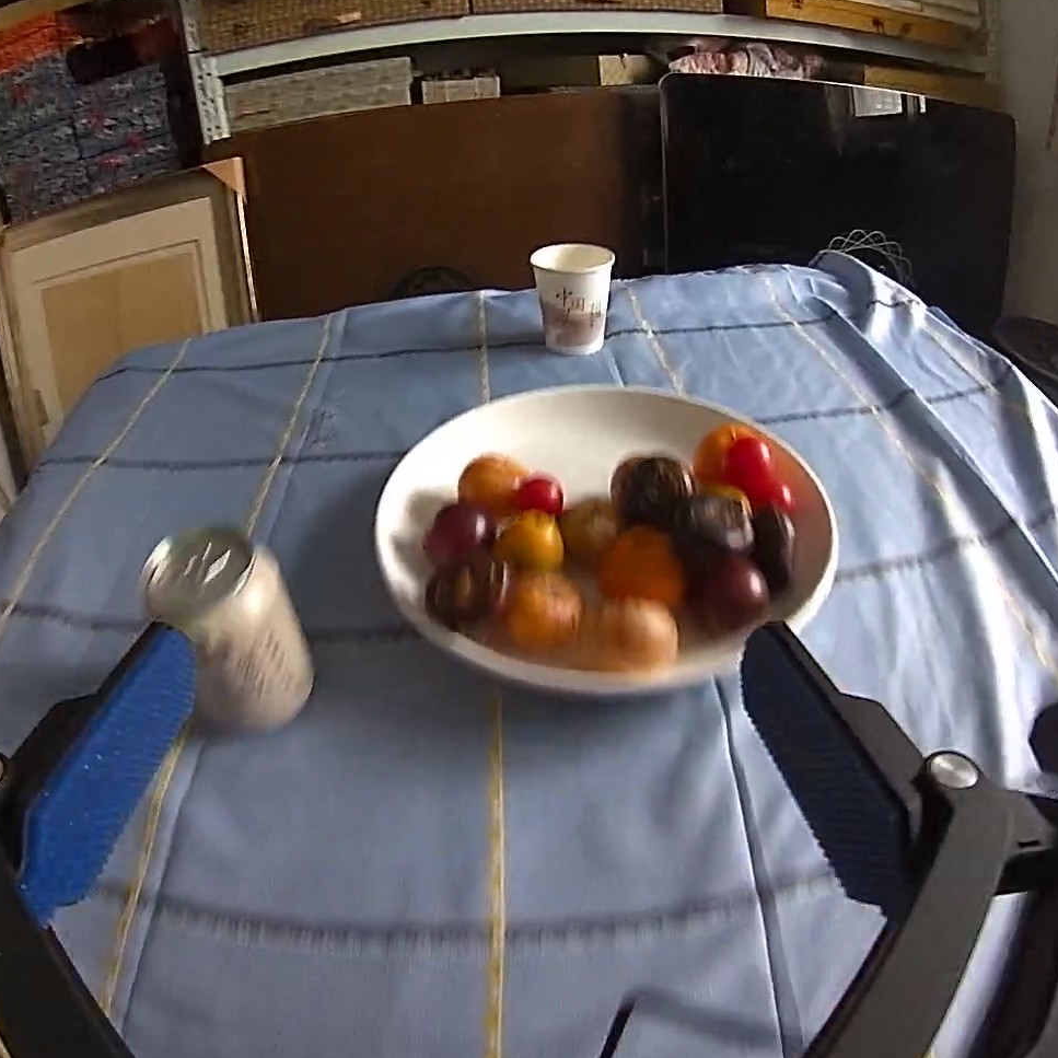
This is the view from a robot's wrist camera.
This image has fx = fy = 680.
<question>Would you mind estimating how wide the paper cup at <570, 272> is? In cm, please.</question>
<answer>The paper cup at <570, 272> is roughly 6.0 cm across.</answer>
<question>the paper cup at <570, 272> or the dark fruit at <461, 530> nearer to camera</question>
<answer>Looking at the paper cup at <570, 272> and the dark fruit at <461, 530>, the camera sits closer to the dark fruit.</answer>
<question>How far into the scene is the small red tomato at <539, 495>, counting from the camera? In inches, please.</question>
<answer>Looking through the camera, the small red tomato at <539, 495> is about 14.4 in away.</answer>
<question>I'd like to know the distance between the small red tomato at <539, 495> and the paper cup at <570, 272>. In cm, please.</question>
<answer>Going straight from the small red tomato at <539, 495> to the paper cup at <570, 272> covers 25.0 cm.</answer>
